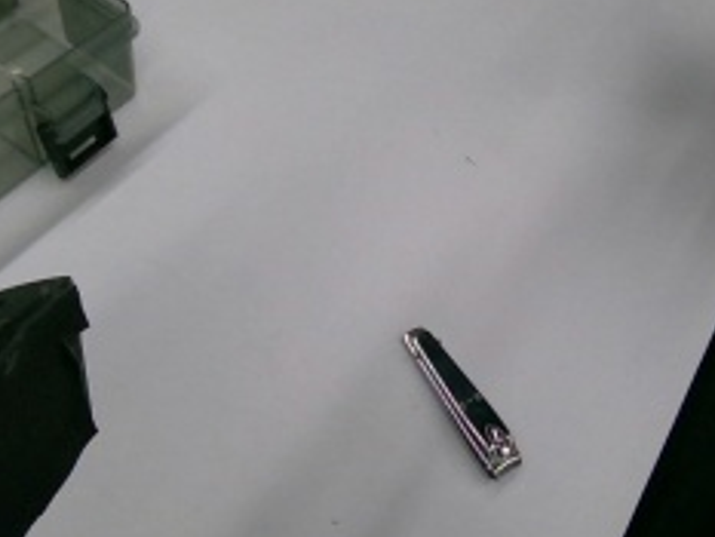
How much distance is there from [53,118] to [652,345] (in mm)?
231

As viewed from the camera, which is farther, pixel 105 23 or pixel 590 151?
pixel 590 151

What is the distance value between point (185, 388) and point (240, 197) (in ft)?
0.253

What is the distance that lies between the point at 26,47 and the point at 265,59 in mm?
94

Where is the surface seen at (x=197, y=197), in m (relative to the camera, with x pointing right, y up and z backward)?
(-0.059, 0.026, -0.249)

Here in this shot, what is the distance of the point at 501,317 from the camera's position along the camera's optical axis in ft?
0.820

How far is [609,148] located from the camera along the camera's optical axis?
0.307 meters

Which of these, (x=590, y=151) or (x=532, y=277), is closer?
(x=532, y=277)

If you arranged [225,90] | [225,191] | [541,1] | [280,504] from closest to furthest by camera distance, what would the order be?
1. [280,504]
2. [225,191]
3. [225,90]
4. [541,1]

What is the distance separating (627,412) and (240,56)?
21.2cm

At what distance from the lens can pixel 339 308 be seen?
0.781 ft

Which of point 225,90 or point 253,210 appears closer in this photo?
point 253,210

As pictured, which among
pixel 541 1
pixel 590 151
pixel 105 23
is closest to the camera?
pixel 105 23

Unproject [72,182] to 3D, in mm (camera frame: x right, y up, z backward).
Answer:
(-102, 31, -242)

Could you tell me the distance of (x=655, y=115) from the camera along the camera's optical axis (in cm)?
32.5

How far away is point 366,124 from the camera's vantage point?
0.284 m

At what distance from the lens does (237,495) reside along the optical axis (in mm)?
199

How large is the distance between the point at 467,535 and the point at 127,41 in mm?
205

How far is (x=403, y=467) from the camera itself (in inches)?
8.40

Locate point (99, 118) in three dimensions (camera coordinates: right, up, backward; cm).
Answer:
(-9.2, 5.3, -24.1)

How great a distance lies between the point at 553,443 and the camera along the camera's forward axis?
228 mm

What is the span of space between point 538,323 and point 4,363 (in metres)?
0.208

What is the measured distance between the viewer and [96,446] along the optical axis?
0.198 m
